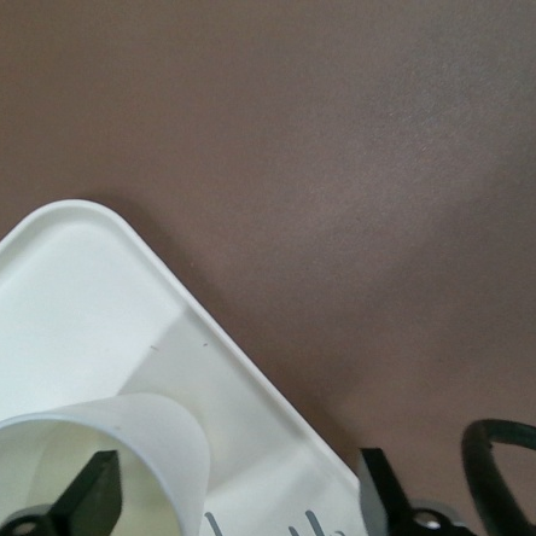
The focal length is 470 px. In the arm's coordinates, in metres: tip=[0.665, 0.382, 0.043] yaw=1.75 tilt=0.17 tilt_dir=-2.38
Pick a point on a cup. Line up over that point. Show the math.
Cup: at (152, 440)
Where the gripper would land: (253, 430)
Error right in the picture ≈ -0.023 m
Error up in the picture ≈ 0.013 m, ignoring height (the point only appears below the landing spot because of the viewpoint)
Picture right, in the arm's axes = (cos(yaw), sin(yaw)) = (cos(1.75), sin(1.75)) = (-0.178, 0.984)
Picture up, in the arm's axes = (-sin(yaw), cos(yaw)) = (-0.984, -0.178)
Move = error right · picture right + error up · picture up = -0.023 · (-0.178, 0.984) + 0.013 · (-0.984, -0.178) = (-0.009, -0.025) m
Target = tip + move = (0.665, 0.382) + (-0.009, -0.025) = (0.656, 0.357) m
Length of the move = √((-0.009)² + (-0.025)²) = 0.027 m
Lined up already (within 0.02 m)? 0.027 ≥ 0.02, so no
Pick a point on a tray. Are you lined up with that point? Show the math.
Tray: at (63, 302)
Where the gripper would land: (253, 430)
Error right in the picture ≈ -0.085 m
Error up in the picture ≈ 0.057 m
Picture right, in the arm's axes = (cos(yaw), sin(yaw)) = (cos(1.75), sin(1.75)) = (-0.178, 0.984)
Picture up, in the arm's axes = (-sin(yaw), cos(yaw)) = (-0.984, -0.178)
Move = error right · picture right + error up · picture up = -0.085 · (-0.178, 0.984) + 0.057 · (-0.984, -0.178) = (-0.041, -0.094) m
Target = tip + move = (0.665, 0.382) + (-0.041, -0.094) = (0.624, 0.288) m
Length of the move = √((-0.041)² + (-0.094)²) = 0.103 m
Lined up (within 0.02 m)? 0.103 ≥ 0.02, so no
